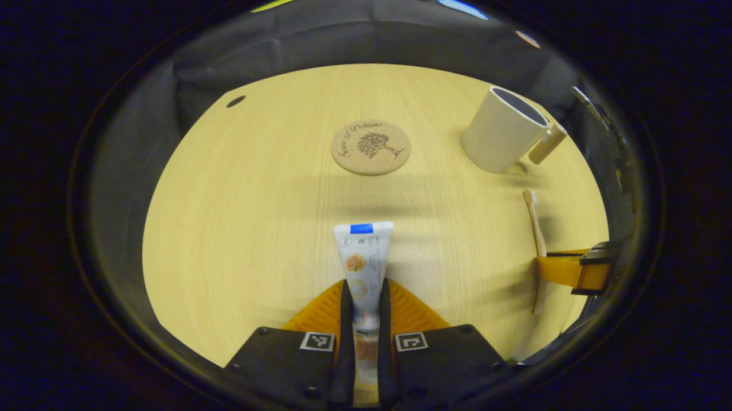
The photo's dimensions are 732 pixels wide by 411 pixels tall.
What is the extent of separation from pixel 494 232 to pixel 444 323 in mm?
147

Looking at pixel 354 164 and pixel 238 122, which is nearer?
pixel 354 164

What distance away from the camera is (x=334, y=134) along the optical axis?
23.0 cm

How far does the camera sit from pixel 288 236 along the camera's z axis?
0.17m

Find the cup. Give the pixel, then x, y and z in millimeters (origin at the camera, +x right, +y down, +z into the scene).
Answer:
[502,137], at (150, -87, 143)

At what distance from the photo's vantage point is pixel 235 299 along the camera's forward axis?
0.464ft

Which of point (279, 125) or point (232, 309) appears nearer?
point (232, 309)

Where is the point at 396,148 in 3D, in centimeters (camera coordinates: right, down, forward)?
(3.8, -8.5, 21.6)

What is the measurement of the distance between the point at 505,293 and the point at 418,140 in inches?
9.86

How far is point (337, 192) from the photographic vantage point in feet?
0.64

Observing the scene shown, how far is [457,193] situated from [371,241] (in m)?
0.13

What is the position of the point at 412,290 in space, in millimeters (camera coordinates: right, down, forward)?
(44, 91, 153)

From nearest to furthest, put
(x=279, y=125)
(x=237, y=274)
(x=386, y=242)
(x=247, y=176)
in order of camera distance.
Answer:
(x=386, y=242), (x=237, y=274), (x=247, y=176), (x=279, y=125)

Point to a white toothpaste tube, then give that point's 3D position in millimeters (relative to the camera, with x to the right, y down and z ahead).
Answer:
[362, 262], at (-3, 43, 118)

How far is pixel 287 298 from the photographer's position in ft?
0.49

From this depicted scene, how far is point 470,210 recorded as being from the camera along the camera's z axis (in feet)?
0.60

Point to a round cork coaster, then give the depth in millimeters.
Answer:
[370, 146], 217 millimeters

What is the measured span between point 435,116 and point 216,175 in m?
0.37

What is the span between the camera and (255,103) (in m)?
0.28

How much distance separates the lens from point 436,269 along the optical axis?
0.16m
